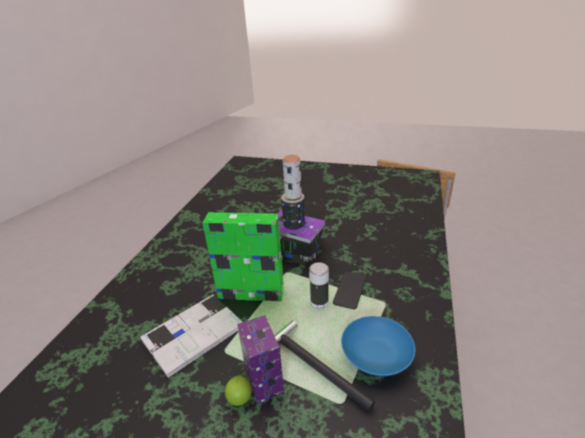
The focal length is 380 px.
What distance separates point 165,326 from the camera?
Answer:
105.1 cm
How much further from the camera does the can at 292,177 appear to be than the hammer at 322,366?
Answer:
25.1 cm
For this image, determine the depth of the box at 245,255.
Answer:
104.7 cm
